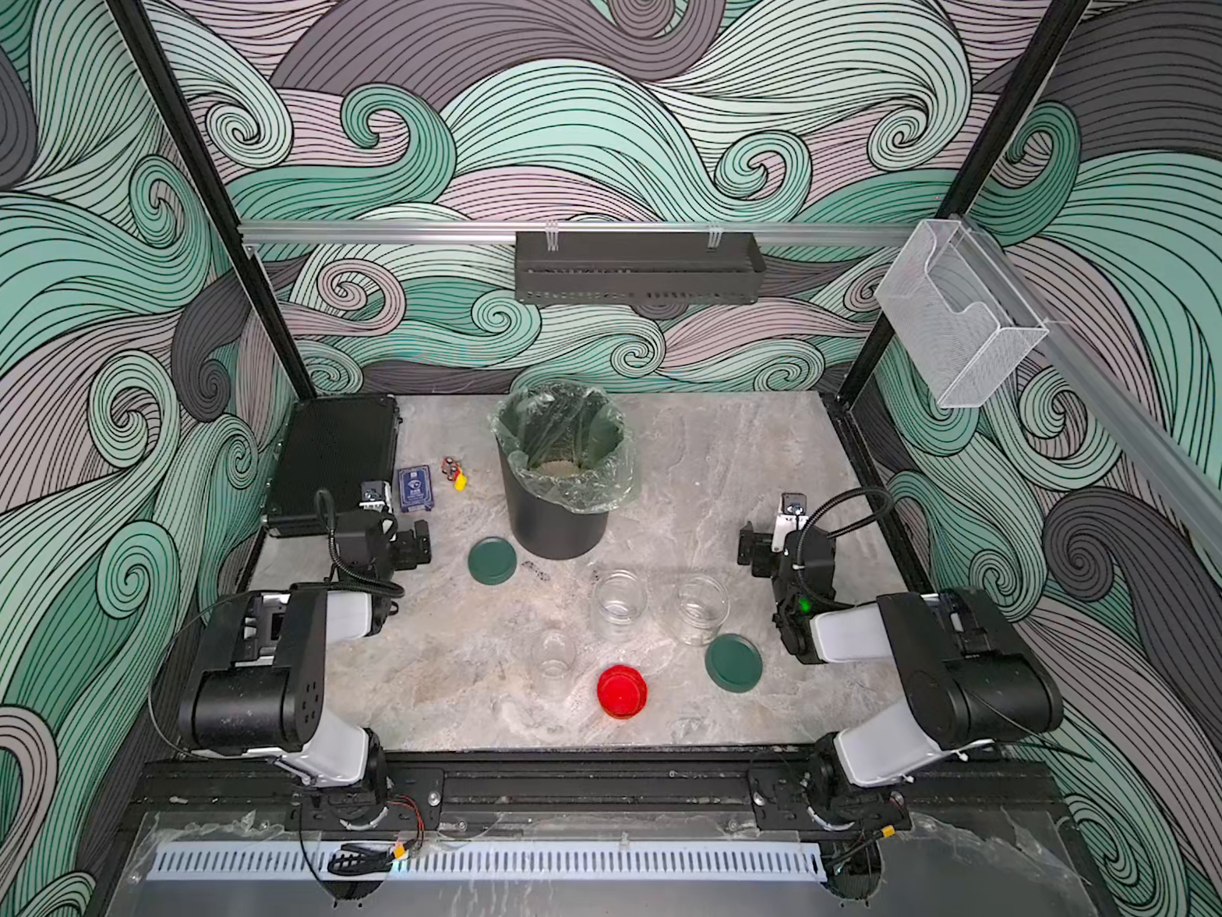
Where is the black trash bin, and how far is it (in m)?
(543, 526), 0.960 m
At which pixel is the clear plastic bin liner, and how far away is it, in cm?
(569, 446), 100.9 cm
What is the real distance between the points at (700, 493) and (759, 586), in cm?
20.2
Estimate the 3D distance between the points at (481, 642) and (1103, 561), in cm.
83.5
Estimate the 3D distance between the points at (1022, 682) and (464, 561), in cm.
74.4
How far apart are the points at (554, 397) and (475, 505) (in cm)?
28.1
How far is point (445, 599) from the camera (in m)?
0.938
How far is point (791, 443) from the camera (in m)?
1.158
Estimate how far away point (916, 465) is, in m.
1.057
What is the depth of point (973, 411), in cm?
91.7
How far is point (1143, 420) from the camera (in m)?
0.640
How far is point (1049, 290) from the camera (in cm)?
77.8
